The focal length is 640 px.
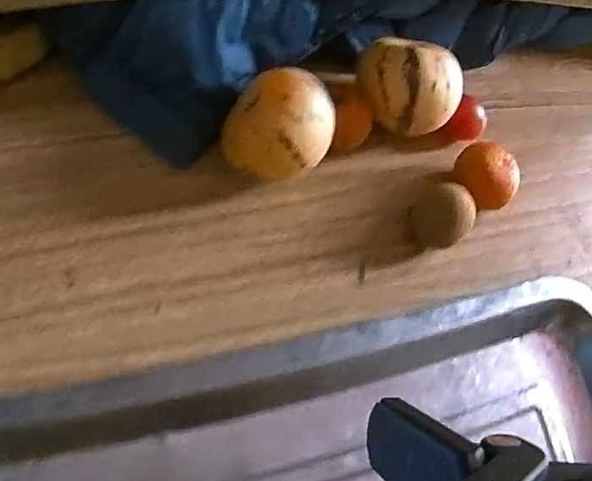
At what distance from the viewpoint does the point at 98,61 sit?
24.9cm

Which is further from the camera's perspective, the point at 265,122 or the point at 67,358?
the point at 265,122

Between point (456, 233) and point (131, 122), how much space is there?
146 millimetres

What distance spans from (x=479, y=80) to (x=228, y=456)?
24.6cm

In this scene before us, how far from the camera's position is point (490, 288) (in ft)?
0.905

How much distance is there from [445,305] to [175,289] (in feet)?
0.350

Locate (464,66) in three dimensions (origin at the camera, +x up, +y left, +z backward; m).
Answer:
(0.097, -0.098, -0.341)

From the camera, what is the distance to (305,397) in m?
0.225

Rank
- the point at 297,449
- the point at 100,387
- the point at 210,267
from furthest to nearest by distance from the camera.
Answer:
1. the point at 210,267
2. the point at 297,449
3. the point at 100,387

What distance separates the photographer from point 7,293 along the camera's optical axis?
0.214m

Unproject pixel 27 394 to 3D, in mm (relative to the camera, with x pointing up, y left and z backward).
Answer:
(-50, 85, -186)

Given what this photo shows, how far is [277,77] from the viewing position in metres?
0.241

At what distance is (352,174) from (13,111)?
15.3 centimetres

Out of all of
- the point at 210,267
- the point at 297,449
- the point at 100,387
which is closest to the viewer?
the point at 100,387

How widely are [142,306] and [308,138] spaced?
0.293ft

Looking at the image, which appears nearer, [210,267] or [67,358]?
[67,358]

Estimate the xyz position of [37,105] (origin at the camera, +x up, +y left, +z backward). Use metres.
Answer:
(0.060, 0.111, -0.255)

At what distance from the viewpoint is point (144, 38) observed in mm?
240

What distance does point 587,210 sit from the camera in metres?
0.317

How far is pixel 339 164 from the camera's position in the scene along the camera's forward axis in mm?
284

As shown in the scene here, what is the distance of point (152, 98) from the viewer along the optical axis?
0.833ft

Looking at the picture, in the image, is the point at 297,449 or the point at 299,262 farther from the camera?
the point at 299,262

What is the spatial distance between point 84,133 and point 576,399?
0.815 feet
